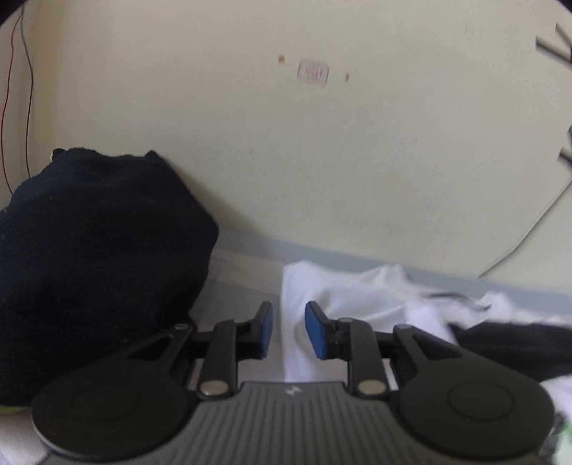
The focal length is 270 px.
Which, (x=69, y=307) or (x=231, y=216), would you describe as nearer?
(x=69, y=307)

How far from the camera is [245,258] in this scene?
0.290 metres

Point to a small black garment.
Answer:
[518, 343]

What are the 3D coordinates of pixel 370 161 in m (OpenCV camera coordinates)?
(0.093, -0.099, 0.297)

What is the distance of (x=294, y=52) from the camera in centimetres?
24.9

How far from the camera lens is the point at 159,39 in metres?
0.245

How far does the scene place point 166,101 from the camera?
0.940ft

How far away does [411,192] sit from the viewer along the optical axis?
307 mm

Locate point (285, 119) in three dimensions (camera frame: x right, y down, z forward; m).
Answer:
(-0.009, -0.145, 0.288)

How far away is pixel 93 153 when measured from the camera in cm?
21.3

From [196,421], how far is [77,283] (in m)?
0.108

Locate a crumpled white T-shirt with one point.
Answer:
(358,297)

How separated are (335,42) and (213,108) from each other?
168 millimetres

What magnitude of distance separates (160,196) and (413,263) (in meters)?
0.327

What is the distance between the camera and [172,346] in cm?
7.7

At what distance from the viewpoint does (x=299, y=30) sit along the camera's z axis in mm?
235

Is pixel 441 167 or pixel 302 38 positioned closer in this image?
pixel 302 38

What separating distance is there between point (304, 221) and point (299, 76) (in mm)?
182

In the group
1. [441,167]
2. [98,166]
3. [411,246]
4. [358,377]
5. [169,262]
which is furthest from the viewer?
[411,246]
